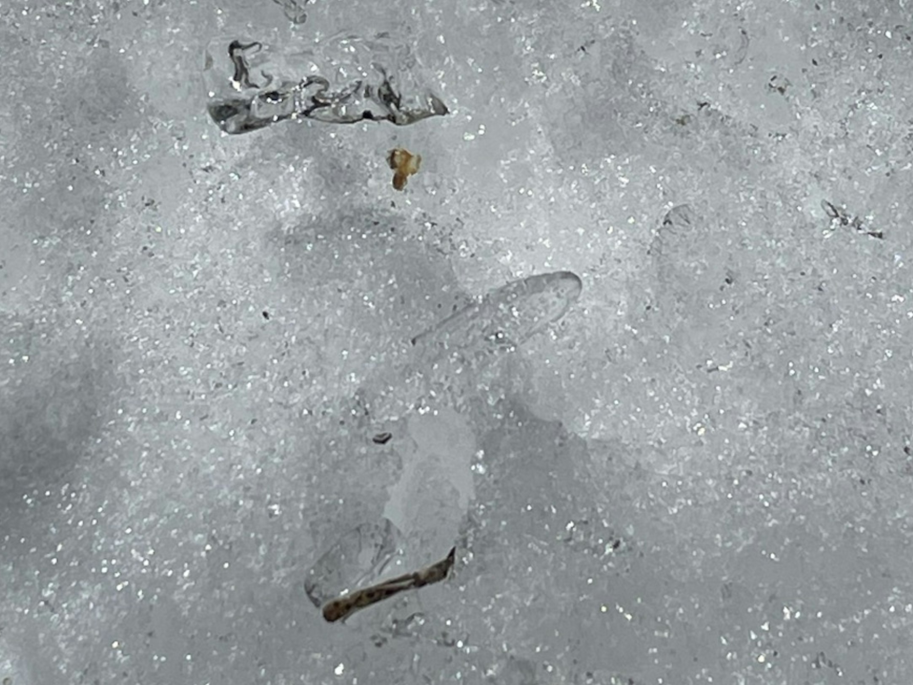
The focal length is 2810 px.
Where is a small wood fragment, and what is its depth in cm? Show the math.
Location: (386, 590)
Opposite edges: (321, 614), (455, 561)
Span in the image = √((455 - 321)² + (614 - 561)²) = 144 px
Actual span ≈ 2.0 cm
Distance = focal length · actual span / span in the image = 2810 · 2.0 / 144 = 39.0 cm
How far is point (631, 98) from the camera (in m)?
0.438
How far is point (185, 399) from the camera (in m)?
0.413
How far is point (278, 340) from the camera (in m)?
0.418
